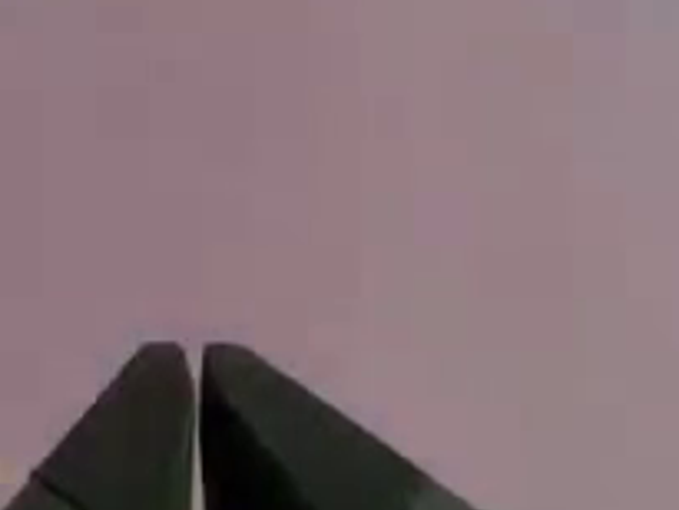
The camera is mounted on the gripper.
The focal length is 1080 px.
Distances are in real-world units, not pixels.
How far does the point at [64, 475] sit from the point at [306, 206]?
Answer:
101 millimeters
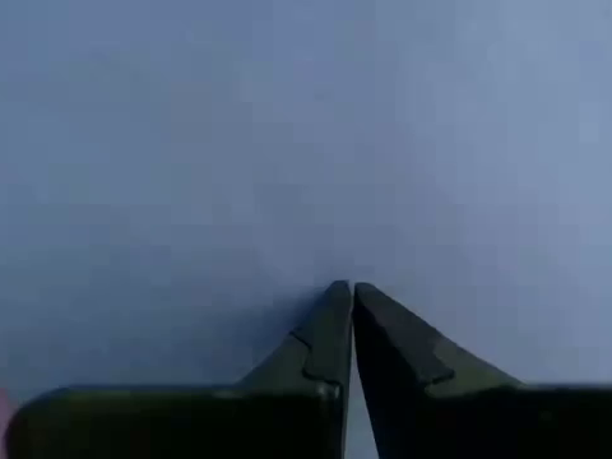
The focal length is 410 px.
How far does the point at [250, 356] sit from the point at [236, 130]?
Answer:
58 millimeters
